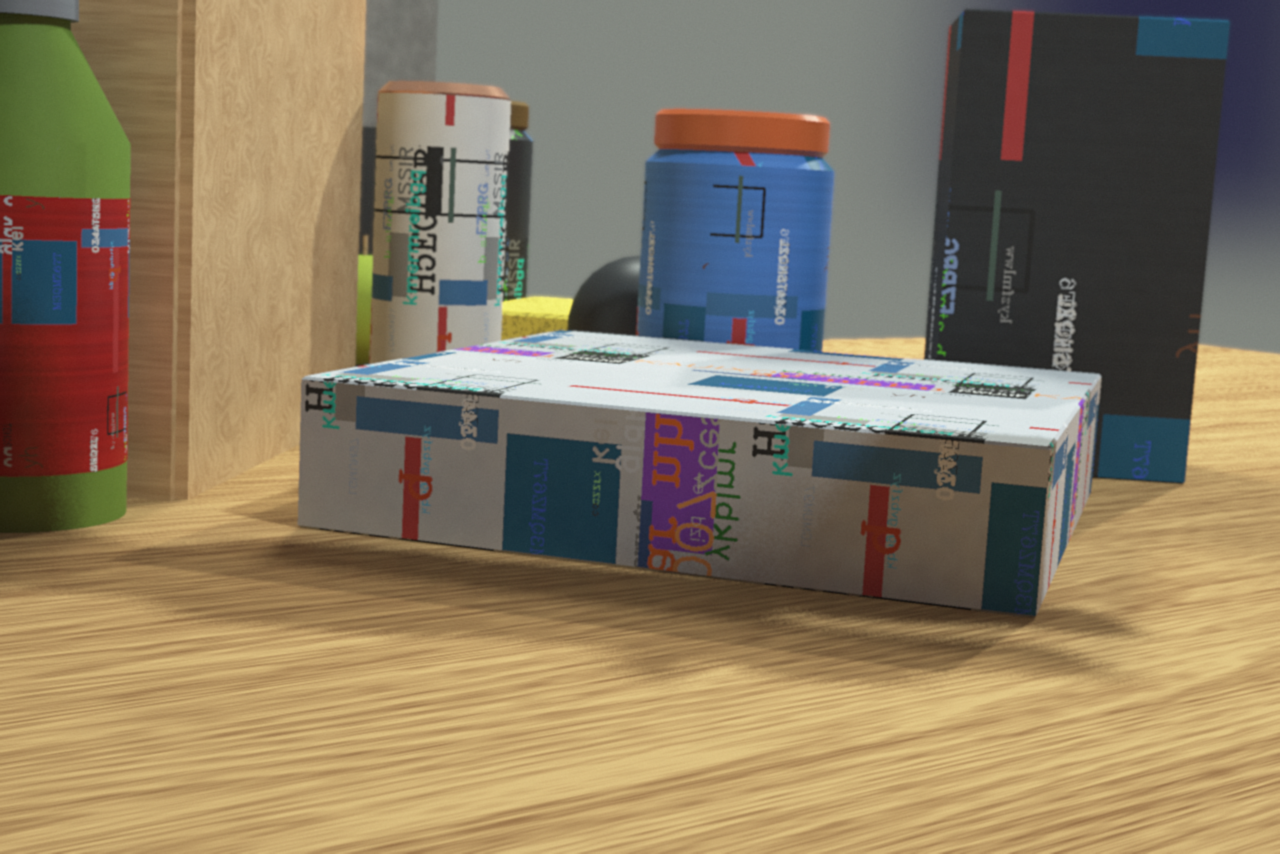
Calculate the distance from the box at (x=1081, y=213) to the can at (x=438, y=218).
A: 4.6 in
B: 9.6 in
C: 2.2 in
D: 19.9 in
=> B
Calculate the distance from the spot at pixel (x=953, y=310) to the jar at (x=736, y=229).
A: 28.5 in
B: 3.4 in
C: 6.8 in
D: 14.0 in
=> B
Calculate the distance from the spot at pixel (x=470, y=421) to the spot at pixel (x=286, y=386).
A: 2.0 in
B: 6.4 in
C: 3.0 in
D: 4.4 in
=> B
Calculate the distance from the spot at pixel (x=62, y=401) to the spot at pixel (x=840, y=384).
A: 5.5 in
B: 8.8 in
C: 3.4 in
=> B
